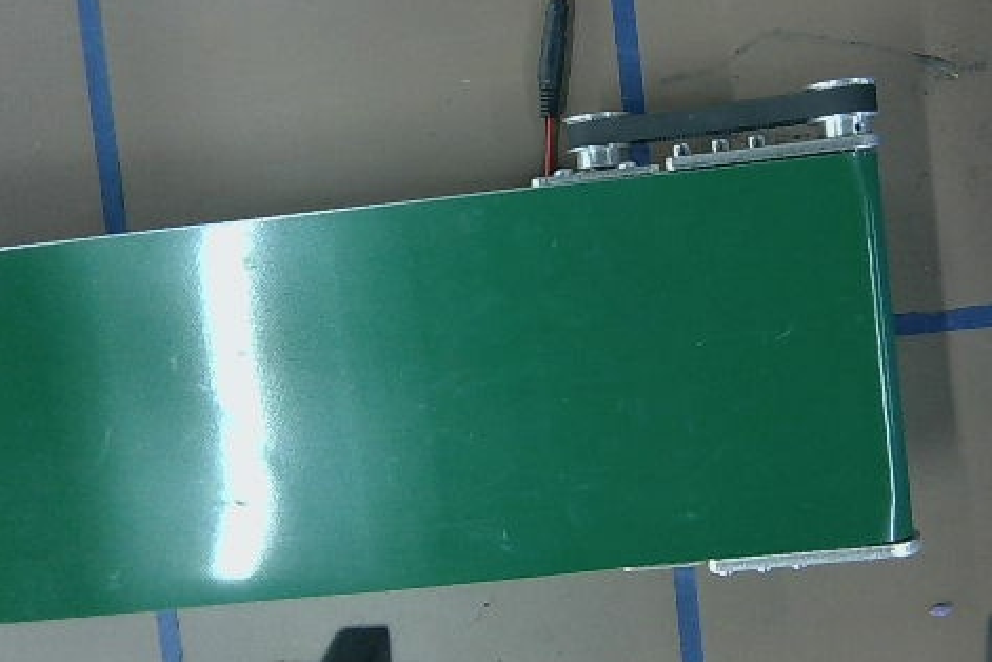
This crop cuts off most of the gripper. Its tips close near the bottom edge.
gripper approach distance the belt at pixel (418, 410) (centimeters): 22
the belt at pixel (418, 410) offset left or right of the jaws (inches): 3 left
